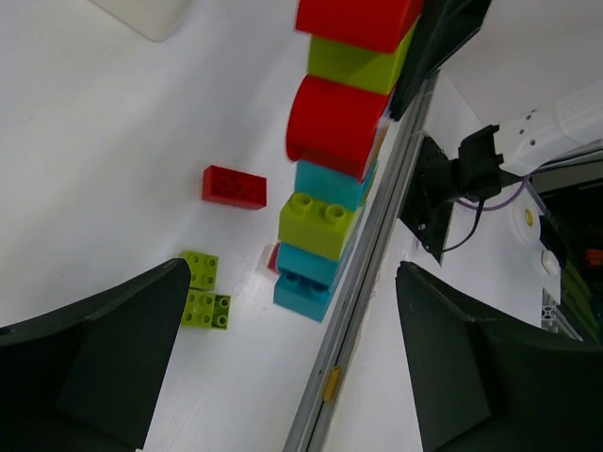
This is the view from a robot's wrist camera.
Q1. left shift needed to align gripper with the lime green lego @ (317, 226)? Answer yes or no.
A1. no

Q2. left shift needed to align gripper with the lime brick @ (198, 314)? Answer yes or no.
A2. yes

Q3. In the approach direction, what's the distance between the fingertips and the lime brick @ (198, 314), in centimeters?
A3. 6 cm forward.

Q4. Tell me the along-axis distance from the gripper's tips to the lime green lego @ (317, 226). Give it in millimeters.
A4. 24 mm ahead.

